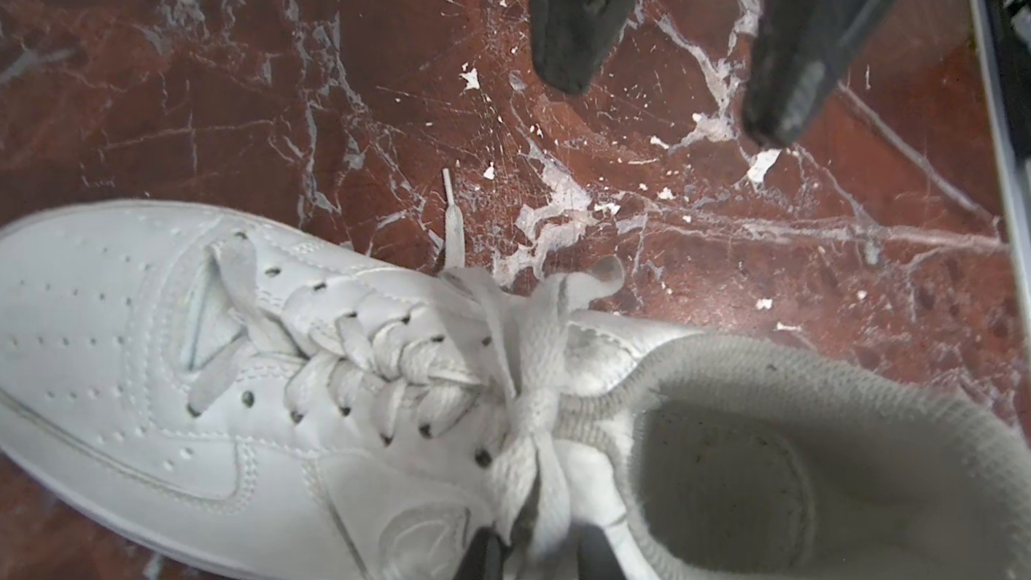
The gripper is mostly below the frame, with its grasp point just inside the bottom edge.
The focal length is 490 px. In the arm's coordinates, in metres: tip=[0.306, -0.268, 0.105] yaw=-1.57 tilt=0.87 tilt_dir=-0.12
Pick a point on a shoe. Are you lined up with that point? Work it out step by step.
Shoe: pixel (292, 408)
Where the gripper would land, going straight down: (536, 558)
Error right in the image ≈ -0.057 m
Error up in the image ≈ 0.029 m
Image right, in the arm's axes = (cos(yaw), sin(yaw)) = (cos(-1.57), sin(-1.57)) = (0.001, -1.000)
Image up, in the arm's axes = (-sin(yaw), cos(yaw)) = (1.000, 0.001)
Move = error right × image right + error up × image up = -0.057 × (0.001, -1.000) + 0.029 × (1.000, 0.001) = (0.029, 0.057) m
Target = tip + move = (0.306, -0.268) + (0.029, 0.057) = (0.335, -0.211) m
Length of the move = √(0.029² + 0.057²) = 0.064 m
Lined up (within 0.02 m)? 0.064 ≥ 0.02, so no
